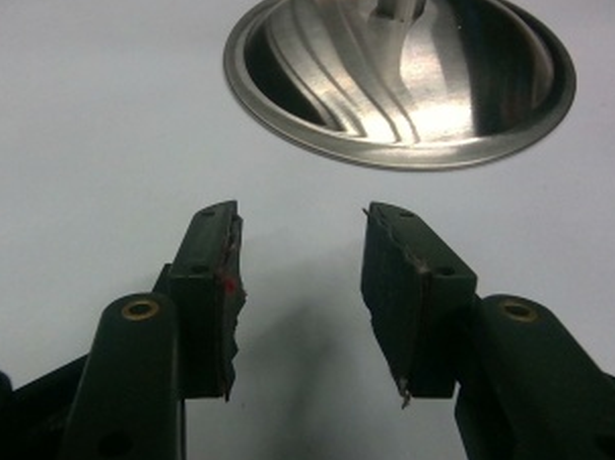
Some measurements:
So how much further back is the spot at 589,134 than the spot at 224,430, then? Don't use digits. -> Seven centimetres
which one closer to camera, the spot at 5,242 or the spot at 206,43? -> The spot at 5,242
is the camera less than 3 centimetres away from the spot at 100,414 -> Nope
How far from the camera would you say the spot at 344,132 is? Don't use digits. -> Sixteen centimetres
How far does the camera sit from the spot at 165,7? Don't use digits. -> Twenty-two centimetres
